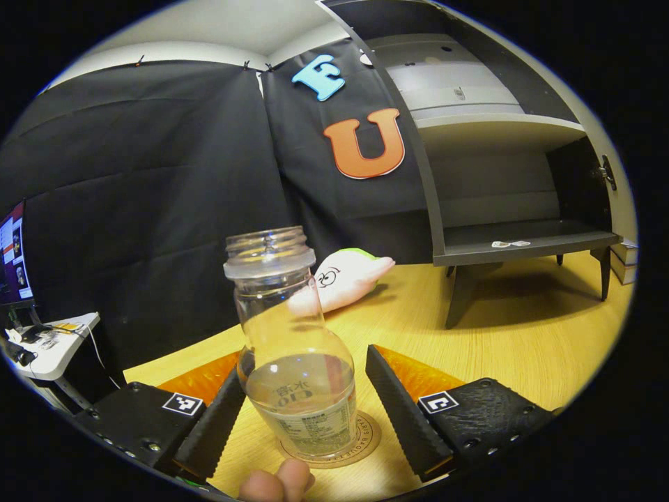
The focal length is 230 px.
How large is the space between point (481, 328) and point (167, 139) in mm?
1068

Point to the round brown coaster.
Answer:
(367,439)

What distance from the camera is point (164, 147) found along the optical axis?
53.9 centimetres

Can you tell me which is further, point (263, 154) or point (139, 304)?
point (263, 154)

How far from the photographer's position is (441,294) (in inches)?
17.19

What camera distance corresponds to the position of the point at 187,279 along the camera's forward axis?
63.6cm

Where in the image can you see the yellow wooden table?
(519, 341)

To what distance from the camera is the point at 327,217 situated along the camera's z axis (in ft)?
2.641

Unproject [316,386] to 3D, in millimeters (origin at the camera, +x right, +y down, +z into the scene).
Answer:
(-7, 75, 90)

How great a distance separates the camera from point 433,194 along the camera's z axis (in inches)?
9.95

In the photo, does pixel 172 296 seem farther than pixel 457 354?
Yes

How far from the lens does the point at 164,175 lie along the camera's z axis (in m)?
0.564

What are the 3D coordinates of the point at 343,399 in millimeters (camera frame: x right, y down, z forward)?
(7, 90, 95)

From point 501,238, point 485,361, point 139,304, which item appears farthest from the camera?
point 139,304

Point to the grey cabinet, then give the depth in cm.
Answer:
(498, 188), 37.8 cm

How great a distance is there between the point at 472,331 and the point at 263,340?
33.5 cm

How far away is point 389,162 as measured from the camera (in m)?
0.653

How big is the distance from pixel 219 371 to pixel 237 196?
75.9cm

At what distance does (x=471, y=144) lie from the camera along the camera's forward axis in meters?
0.293

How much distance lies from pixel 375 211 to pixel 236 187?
0.507 m
